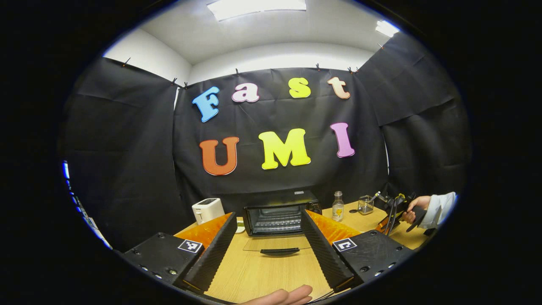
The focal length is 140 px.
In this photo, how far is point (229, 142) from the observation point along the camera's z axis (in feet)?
2.981

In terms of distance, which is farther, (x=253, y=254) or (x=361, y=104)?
(x=361, y=104)

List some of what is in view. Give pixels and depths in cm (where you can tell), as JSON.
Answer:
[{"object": "wire holder", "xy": [365, 205]}, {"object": "dark handle", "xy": [280, 251], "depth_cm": 34.2}, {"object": "small clear bottle", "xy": [338, 207]}, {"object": "white toaster", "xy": [207, 209], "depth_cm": 59.8}, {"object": "bench", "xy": [262, 275]}, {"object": "electric oven", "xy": [279, 214], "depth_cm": 67.2}]

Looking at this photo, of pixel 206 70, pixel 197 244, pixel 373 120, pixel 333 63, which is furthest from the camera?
pixel 206 70

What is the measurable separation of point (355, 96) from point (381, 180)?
788 millimetres

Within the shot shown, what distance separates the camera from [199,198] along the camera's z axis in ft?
2.855

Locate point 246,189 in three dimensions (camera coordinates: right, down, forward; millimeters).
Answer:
(-146, 250, 847)

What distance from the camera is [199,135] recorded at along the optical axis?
36.48 inches

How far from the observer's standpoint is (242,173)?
0.870 meters

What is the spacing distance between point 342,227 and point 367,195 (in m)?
0.670

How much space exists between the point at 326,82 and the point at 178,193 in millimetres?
1559

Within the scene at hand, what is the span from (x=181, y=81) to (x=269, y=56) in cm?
110.4

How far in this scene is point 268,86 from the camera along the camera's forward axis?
973 mm

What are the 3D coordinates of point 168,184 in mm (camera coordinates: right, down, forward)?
(-703, 228, 732)

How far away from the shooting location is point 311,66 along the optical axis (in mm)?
1078

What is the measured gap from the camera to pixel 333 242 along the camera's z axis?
66mm

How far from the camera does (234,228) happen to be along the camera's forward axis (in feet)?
0.414

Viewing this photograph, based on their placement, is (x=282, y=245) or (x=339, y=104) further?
(x=339, y=104)
